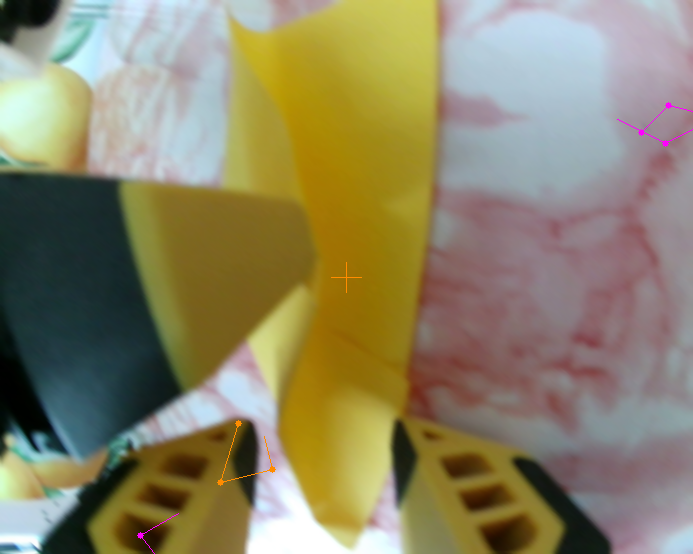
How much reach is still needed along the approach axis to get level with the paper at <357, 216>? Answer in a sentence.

The forward distance from the fingertips along the approach axis to the paper at <357, 216> is 0.034 m.

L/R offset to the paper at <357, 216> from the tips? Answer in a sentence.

Measured left/right from the fingertips, the paper at <357, 216> sits 0.006 m to the right.

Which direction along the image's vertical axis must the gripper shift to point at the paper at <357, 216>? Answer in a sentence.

To face the paper at <357, 216> head-on, the arm should shift in its camera frame up.

